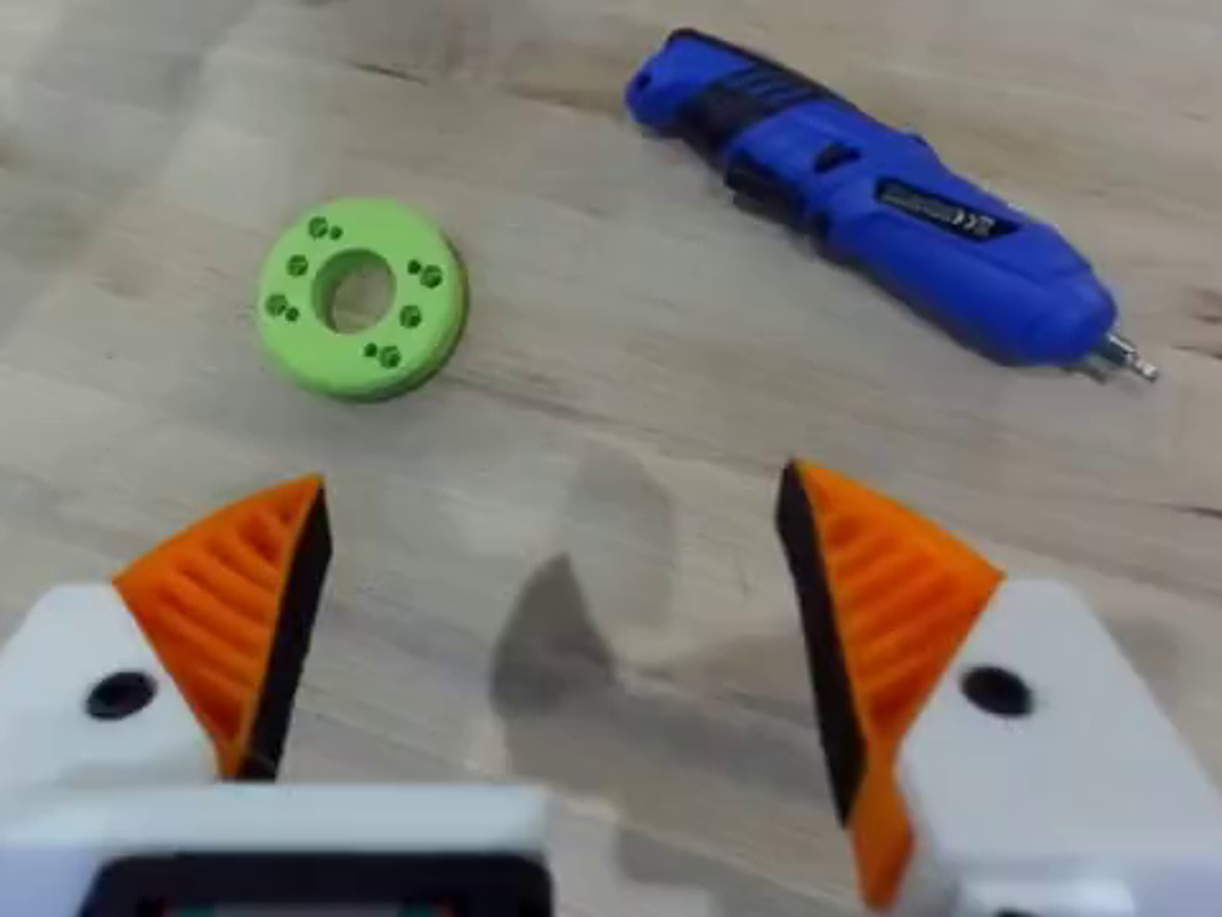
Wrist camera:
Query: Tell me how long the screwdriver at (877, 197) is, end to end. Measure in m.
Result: 0.237 metres
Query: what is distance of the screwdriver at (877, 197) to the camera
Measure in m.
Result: 0.354 metres
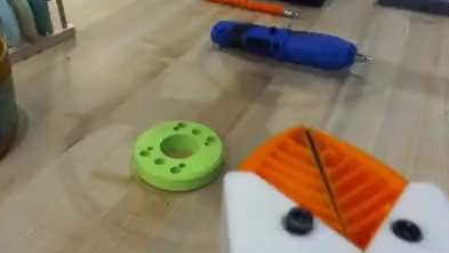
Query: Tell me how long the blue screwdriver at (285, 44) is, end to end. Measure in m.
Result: 0.209 metres
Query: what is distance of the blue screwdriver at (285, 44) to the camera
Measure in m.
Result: 0.580 metres
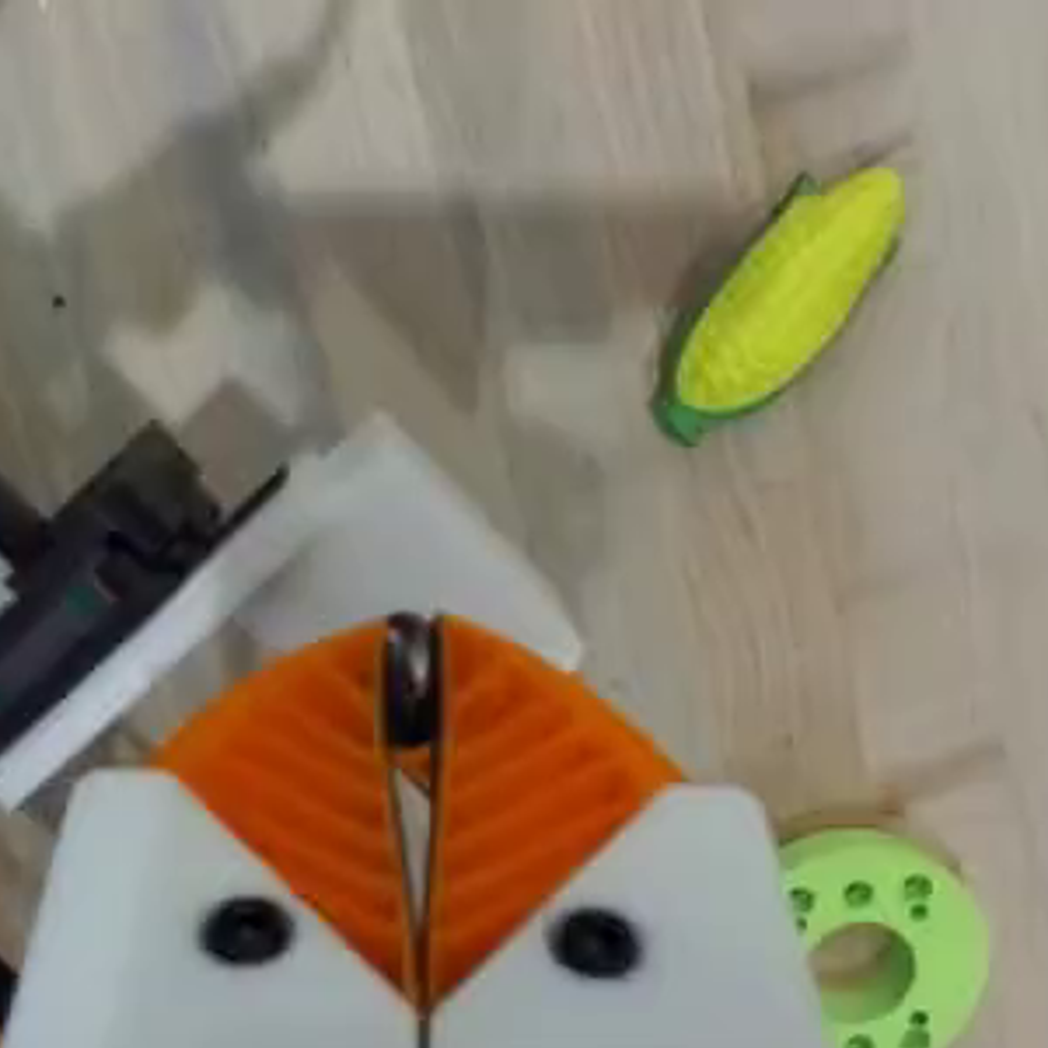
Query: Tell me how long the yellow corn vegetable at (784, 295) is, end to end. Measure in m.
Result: 0.095 metres
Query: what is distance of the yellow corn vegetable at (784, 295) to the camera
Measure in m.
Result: 0.353 metres
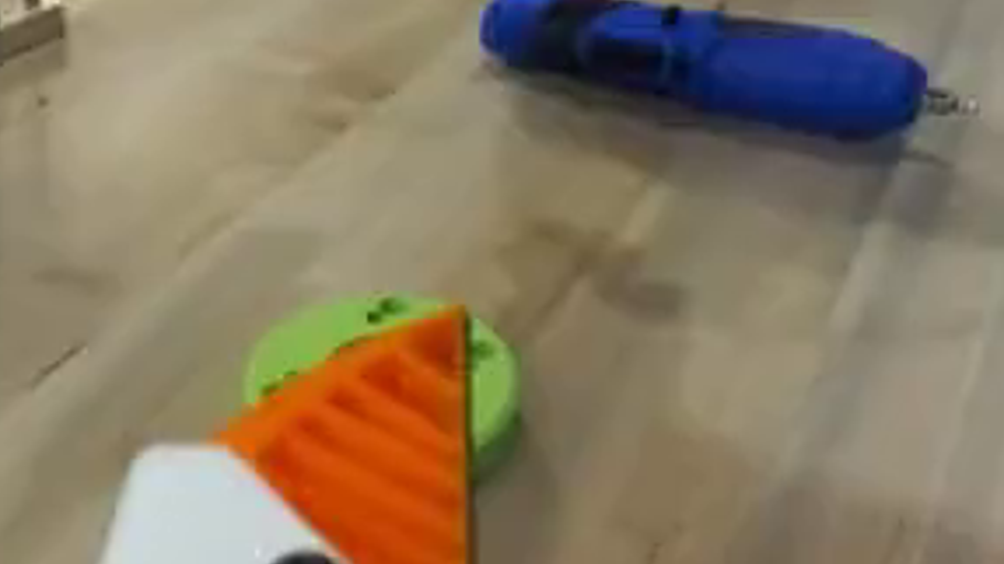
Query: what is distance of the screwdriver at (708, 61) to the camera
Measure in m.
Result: 0.580 metres
